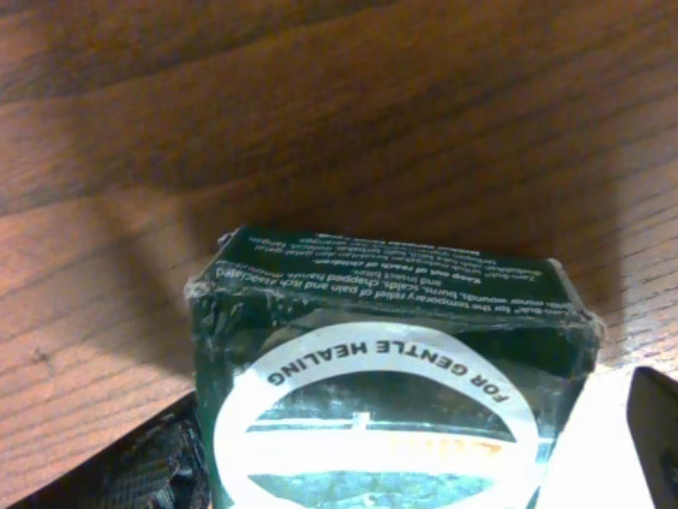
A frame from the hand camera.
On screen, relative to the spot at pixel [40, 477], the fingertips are higher.
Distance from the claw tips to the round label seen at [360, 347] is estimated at 0.03m.
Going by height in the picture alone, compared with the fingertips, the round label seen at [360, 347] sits higher.
